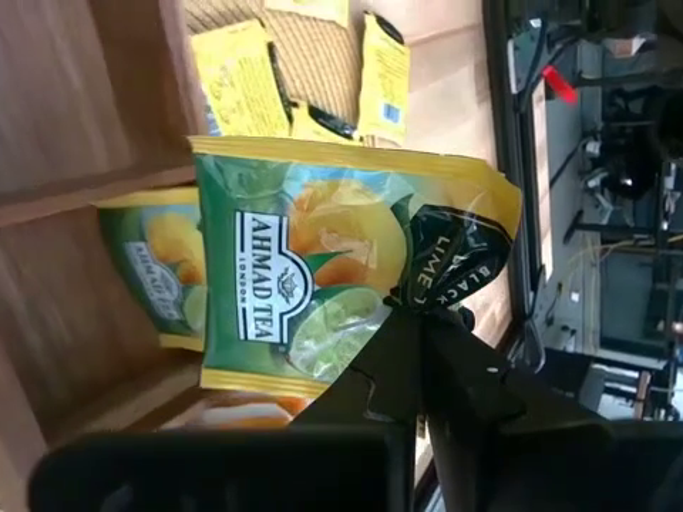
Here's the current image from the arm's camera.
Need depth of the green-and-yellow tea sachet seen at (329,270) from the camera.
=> 4.3 inches.
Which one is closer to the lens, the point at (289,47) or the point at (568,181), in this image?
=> The point at (289,47).
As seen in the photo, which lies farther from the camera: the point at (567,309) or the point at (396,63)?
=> The point at (567,309).
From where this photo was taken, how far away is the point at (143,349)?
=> 7.6 inches.
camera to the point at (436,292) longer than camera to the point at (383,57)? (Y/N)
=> N.
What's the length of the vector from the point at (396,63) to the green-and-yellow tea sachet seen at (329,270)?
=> 9.6 inches.
